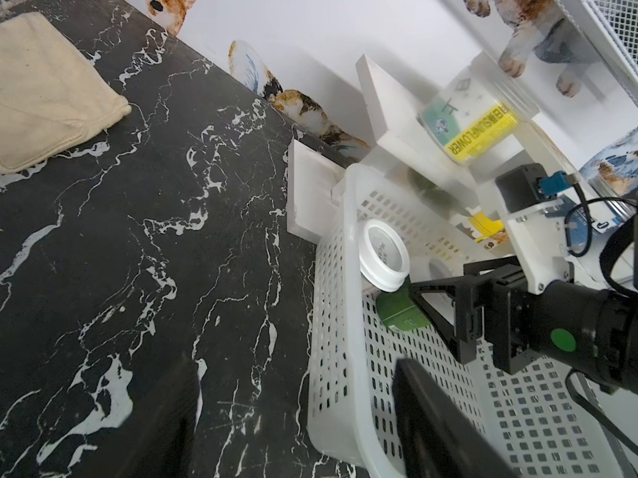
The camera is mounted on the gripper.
**Question:** vertical offset, wrist-cam image, gripper line to the basket located at (552, 442)
**Answer:** Down by 0.306 meters

**Question:** left/right distance from the fingertips to the basket located at (552, 442)
**Answer:** Right by 0.281 meters

**Question:** What forward advance puts the fingertips level with the basket located at (552, 442)?
**Answer:** 0.141 meters

